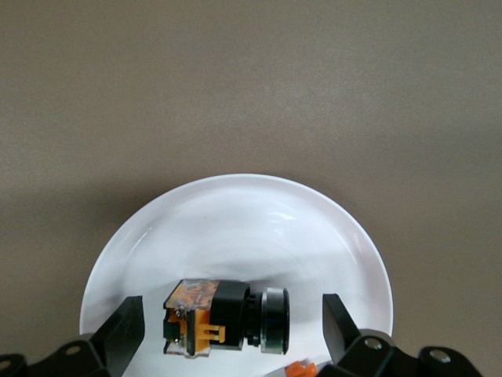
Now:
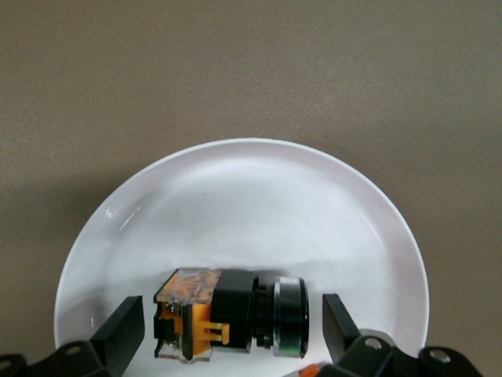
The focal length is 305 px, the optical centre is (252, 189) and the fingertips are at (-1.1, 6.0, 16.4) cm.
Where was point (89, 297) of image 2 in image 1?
[108, 304]
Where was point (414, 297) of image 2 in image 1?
[381, 303]
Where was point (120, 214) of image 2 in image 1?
[135, 233]
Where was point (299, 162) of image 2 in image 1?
[284, 191]
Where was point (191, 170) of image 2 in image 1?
[194, 197]
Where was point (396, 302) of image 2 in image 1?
[366, 307]
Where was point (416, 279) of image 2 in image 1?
[382, 288]
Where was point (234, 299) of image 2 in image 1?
[229, 305]
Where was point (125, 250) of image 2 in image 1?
[138, 264]
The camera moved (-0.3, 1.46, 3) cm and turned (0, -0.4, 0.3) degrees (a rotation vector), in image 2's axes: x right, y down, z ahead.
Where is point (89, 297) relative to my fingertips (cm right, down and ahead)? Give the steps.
In image 1: (108, 304)
Lens distortion: small
Without the rotation = (108, 304) rotated by (0, 0.4, -0.3) degrees = (111, 304)
Disparity in x = 111 − 89 = 22 px
Pixels from centre = 111 − 252 = -141 px
Depth = (focal length × move right − pixels from centre × move ahead) ÷ disparity = (305 × (-0.3) − (-141) × 3) ÷ 22 = (-91.5 − (-423)) ÷ 22 = 331.5 ÷ 22 = 15.1 cm
Right of the camera = (x − centre x) × depth ÷ focal length = (89 − 252) × 15.1 ÷ 305 = -8.1 cm
Down from the camera = (y − centre y) × depth ÷ focal length = (297 − 189) × 15.1 ÷ 305 = 5.3 cm
From the fingertips = (right, down, depth) − fingertips = (-8.1, 5.3, 15.1) − (-1.1, 6.0, 16.4) = (-7.0, -0.7, -1.3) cm
Between the fingers? no
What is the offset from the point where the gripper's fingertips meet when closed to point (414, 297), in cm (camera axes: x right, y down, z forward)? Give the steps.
In image 1: (381, 303)
Lens distortion: small
Without the rotation = (381, 303) rotated by (0, 0.4, -0.3) degrees = (384, 303)
Disparity in x = 384 − 414 = -30 px
Pixels from centre = 384 − 252 = 132 px
Depth = (focal length × move right − pixels from centre × move ahead) ÷ disparity = (305 × (-0.3) − 132 × 3) ÷ (-30) = (-91.5 − 396) ÷ (-30) = -487.5 ÷ (-30) = 16.2 cm
Right of the camera = (x − centre x) × depth ÷ focal length = (414 − 252) × 16.2 ÷ 305 = 8.6 cm
Down from the camera = (y − centre y) × depth ÷ focal length = (297 − 189) × 16.2 ÷ 305 = 5.7 cm
From the fingertips = (right, down, depth) − fingertips = (8.6, 5.7, 16.2) − (-1.1, 6.0, 16.4) = (9.7, -0.3, -0.2) cm
Between the fingers? no
